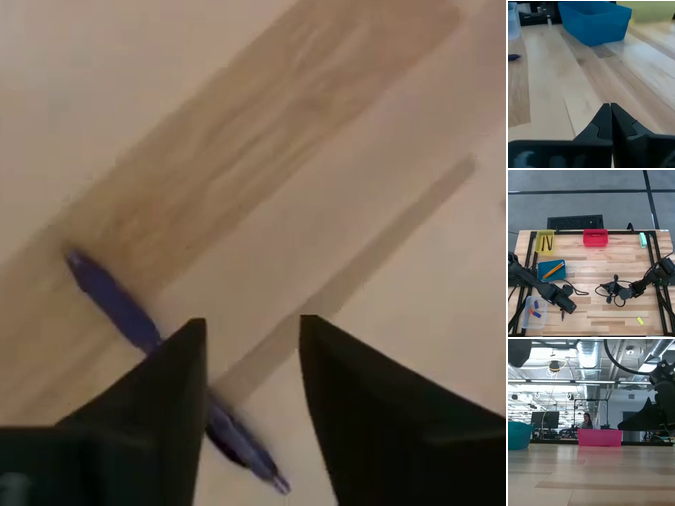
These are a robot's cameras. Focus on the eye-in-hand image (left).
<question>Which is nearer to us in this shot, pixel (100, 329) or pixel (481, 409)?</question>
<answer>Closer: pixel (481, 409)</answer>
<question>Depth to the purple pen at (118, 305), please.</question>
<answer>Around 16.0 cm.</answer>
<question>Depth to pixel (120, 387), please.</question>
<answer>Depth: 6.8 cm.</answer>
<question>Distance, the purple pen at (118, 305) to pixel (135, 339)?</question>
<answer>It's about 1.5 cm.</answer>
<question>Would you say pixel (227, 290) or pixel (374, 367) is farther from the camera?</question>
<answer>That would be pixel (227, 290).</answer>
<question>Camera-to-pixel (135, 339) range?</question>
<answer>It's 16.4 cm away.</answer>
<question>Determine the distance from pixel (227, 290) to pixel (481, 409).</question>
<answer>Just about 11.9 cm.</answer>
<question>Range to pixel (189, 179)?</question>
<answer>The depth is 16.4 cm.</answer>
